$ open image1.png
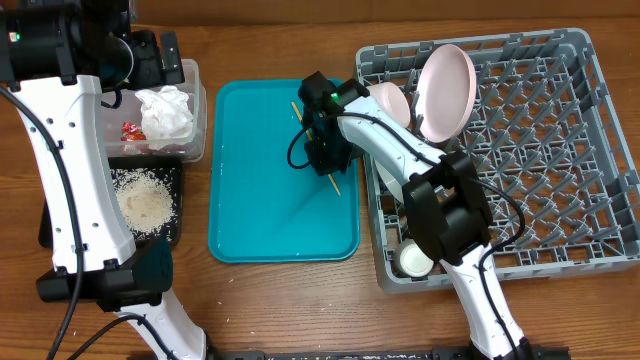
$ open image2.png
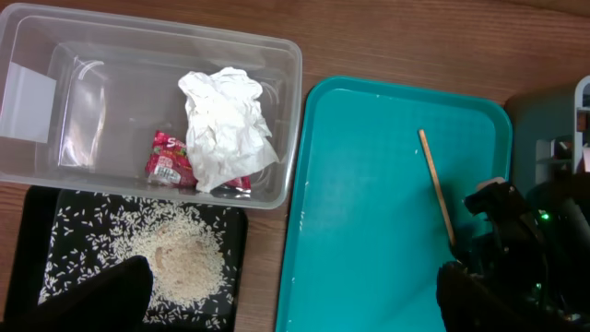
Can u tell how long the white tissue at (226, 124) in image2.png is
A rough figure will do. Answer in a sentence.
The maximum extent of the white tissue at (226, 124) in image2.png is roughly 14 cm.

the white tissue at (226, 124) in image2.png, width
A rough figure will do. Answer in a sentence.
A grasp on the white tissue at (226, 124) in image2.png requires a jaw opening of about 10 cm.

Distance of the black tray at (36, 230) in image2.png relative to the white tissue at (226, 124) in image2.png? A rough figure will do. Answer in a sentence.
Measured point to point, the white tissue at (226, 124) in image2.png and the black tray at (36, 230) in image2.png are 28 cm apart.

